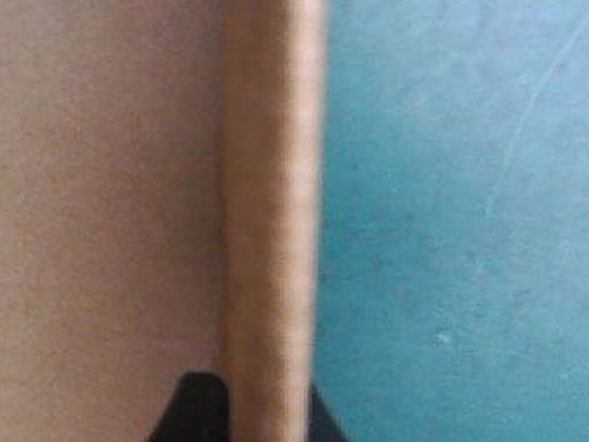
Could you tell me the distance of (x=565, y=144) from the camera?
0.533 ft

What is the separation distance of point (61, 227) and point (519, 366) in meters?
0.094

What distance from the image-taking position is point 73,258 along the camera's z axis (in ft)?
0.517

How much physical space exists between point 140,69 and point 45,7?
0.063 ft

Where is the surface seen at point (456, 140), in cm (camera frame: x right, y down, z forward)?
(3.0, -1.5, 16.2)

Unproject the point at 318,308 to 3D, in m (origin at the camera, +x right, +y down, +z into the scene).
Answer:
(0.005, 0.017, 0.170)

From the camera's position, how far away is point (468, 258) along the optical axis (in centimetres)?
16.8

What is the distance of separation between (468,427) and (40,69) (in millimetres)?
109

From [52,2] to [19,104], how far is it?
0.019m

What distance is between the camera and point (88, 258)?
0.158 m

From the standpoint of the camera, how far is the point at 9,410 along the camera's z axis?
16.6 centimetres

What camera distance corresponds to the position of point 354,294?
0.169 m

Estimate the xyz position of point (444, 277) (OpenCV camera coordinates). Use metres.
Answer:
(0.029, 0.011, 0.169)

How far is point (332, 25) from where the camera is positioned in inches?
6.11

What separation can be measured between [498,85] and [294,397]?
0.081m

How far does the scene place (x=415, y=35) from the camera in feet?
0.512

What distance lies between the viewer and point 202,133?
152mm

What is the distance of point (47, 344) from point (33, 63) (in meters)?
0.054
